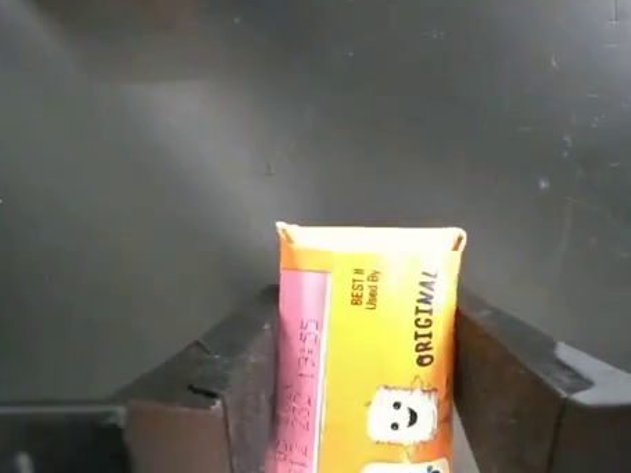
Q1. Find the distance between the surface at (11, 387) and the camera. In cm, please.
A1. 22.2 cm.

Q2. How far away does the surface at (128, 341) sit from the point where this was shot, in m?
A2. 0.219 m.

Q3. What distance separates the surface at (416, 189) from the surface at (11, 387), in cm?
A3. 21.7 cm.

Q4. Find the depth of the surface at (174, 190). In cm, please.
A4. 22.2 cm.

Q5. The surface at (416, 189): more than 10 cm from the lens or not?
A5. Yep.

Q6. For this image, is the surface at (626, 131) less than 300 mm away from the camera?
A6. Yep.

